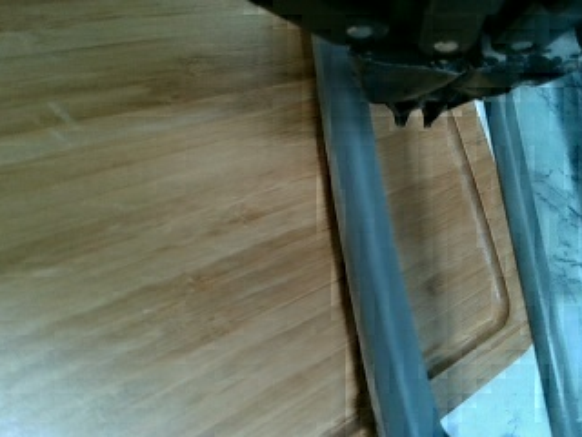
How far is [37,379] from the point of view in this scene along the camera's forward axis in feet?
0.475

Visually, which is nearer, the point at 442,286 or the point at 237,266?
the point at 237,266

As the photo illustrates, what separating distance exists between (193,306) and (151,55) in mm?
79

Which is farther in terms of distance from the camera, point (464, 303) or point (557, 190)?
point (557, 190)

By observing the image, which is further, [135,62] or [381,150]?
[381,150]

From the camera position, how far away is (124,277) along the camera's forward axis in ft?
0.525

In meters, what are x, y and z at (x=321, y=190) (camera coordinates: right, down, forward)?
(0.011, -0.010, 0.199)

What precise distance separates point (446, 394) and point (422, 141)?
10.0 cm

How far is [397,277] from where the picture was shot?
18.7 centimetres

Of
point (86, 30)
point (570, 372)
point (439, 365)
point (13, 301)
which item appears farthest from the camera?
point (570, 372)

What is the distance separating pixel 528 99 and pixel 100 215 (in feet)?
0.758

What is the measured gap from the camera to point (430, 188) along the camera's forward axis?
8.92 inches

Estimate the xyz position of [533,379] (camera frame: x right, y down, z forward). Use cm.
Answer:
(11.2, 7.4, 25.5)

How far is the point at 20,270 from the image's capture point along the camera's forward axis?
148 mm

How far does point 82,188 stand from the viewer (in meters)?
0.160

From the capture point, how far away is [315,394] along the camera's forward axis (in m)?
0.181

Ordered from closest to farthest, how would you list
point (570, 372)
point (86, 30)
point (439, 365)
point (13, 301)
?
point (13, 301)
point (86, 30)
point (439, 365)
point (570, 372)

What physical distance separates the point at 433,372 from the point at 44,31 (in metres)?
0.171

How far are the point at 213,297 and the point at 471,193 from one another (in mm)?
127

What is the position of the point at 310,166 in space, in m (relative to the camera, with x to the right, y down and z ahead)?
(0.007, -0.018, 0.198)

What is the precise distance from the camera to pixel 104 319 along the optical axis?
0.509 ft

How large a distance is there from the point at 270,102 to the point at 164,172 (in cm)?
4.7

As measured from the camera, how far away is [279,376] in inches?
6.92
